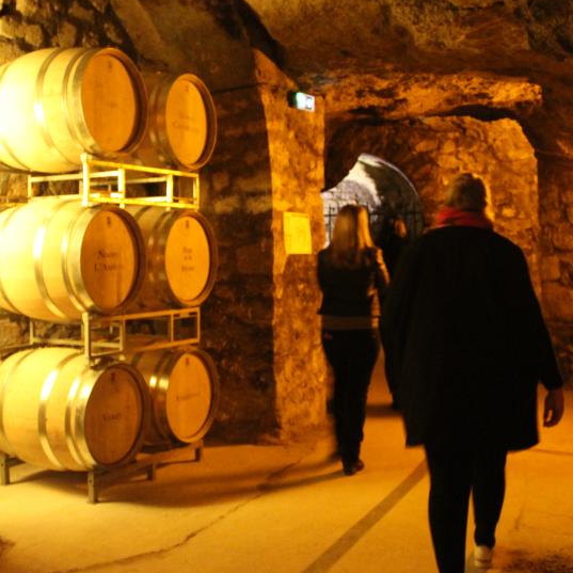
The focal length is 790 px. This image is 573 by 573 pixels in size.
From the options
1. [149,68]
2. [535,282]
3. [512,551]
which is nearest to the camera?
[512,551]

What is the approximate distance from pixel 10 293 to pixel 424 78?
3.18m

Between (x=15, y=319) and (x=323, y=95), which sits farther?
(x=323, y=95)

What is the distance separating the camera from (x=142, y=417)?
3874 millimetres

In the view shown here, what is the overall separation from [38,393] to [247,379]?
1.67m

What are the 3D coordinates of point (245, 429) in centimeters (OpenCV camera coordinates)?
(-26, 91, 504)

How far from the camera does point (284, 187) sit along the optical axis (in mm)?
5110

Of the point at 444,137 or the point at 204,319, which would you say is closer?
the point at 204,319

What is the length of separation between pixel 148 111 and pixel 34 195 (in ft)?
3.27

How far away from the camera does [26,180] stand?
4.49 m

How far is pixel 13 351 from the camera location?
167 inches

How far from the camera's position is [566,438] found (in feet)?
16.5

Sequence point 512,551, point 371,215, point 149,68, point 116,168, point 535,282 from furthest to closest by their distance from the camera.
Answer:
point 371,215
point 535,282
point 149,68
point 116,168
point 512,551

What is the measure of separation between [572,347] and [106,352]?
4.22m

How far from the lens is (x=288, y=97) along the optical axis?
518 centimetres

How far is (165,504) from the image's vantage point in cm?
377

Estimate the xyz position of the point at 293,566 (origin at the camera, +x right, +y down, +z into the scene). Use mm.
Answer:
(27, 1040, 2965)

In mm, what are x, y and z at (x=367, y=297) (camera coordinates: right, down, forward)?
(420, 55, 4131)

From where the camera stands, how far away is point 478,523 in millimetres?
2870

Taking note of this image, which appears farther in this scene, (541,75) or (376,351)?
(541,75)

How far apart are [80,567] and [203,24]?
3.14 m

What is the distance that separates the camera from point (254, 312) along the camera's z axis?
503 centimetres

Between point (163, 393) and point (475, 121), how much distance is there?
4528 mm
